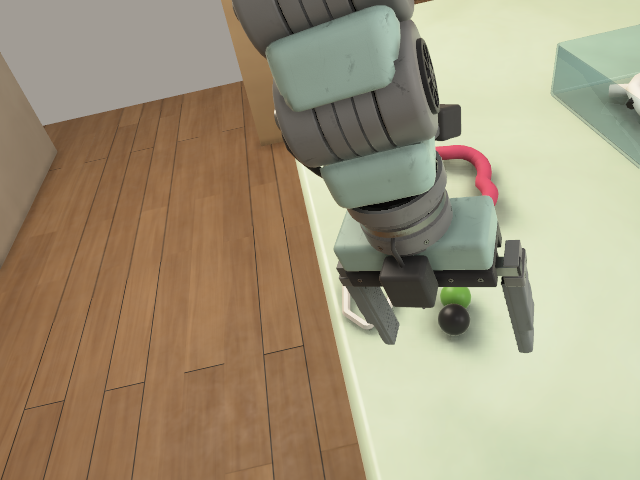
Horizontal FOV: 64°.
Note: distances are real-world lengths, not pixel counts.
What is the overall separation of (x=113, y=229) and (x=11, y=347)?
60.7cm

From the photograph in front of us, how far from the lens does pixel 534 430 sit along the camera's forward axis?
0.48 m

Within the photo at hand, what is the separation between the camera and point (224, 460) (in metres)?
1.29

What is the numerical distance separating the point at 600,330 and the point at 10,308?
1941 mm

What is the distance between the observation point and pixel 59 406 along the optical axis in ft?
4.91

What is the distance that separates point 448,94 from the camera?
1.01 m

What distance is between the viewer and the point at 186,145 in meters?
2.59

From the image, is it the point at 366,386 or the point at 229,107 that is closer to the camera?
the point at 366,386

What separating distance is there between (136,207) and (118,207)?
9.1cm

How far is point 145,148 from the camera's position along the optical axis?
8.654 feet

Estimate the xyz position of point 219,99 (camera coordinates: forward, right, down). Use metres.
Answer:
(2.945, -0.575, -0.804)

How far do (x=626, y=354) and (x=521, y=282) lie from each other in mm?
255

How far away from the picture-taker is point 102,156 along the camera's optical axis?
2.65 meters

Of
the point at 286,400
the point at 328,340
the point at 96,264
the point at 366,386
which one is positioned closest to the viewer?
the point at 366,386

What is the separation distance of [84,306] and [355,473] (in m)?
1.13

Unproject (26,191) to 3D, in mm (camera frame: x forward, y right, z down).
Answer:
(2379, -1357, -224)

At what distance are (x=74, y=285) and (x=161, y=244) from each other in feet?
1.12

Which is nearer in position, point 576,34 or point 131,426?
point 576,34

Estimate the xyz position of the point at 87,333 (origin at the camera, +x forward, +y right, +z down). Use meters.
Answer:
(1.703, -0.770, 0.310)

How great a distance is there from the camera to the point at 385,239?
0.34 meters

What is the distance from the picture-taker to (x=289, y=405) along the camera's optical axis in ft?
4.50

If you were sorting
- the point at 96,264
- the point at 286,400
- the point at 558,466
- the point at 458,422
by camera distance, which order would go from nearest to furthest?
the point at 558,466 < the point at 458,422 < the point at 286,400 < the point at 96,264
